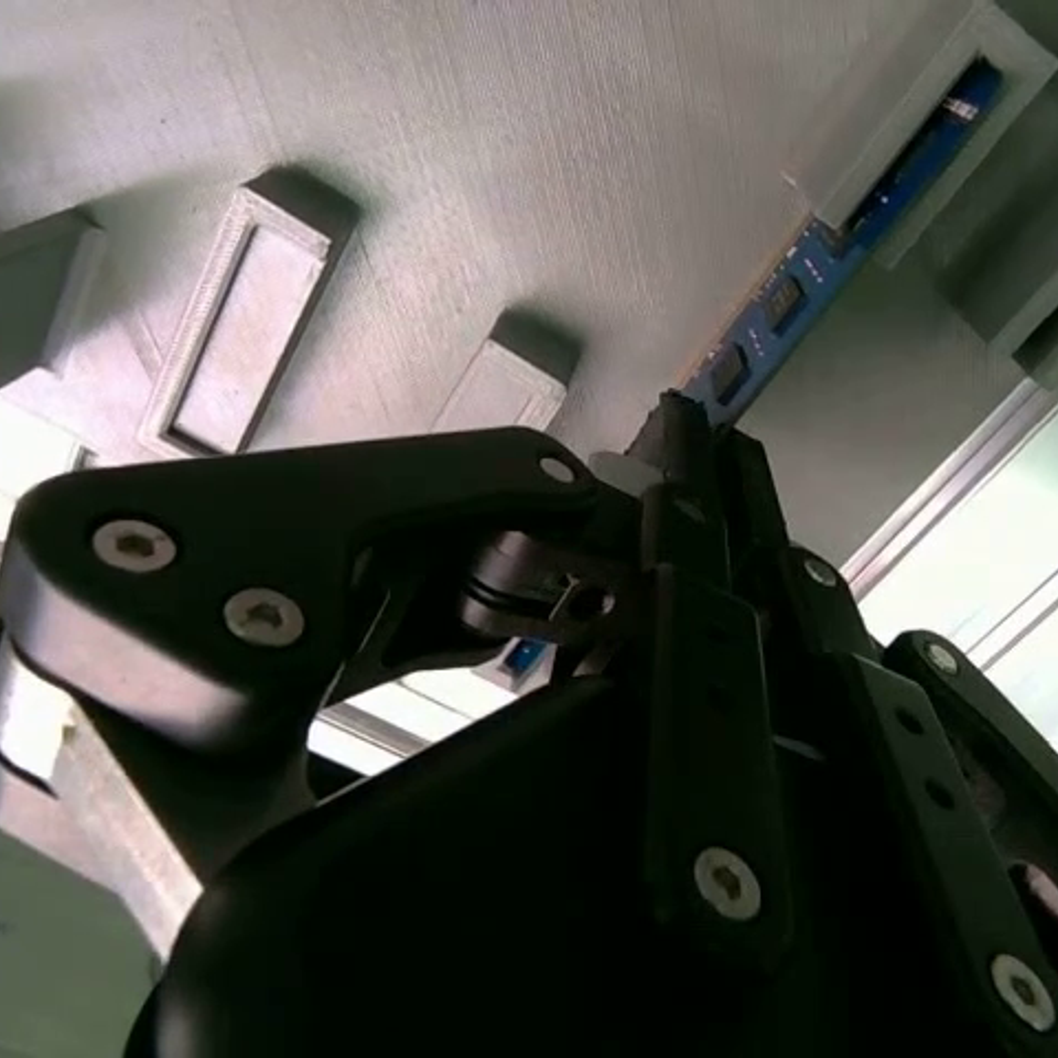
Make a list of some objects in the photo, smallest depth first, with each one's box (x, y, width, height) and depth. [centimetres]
- gray plastic block: [785, 0, 273, 267], 12.7 cm
- gray plastic block: [139, 170, 218, 286], 14.7 cm
- gray plastic block: [432, 313, 145, 119], 15.8 cm

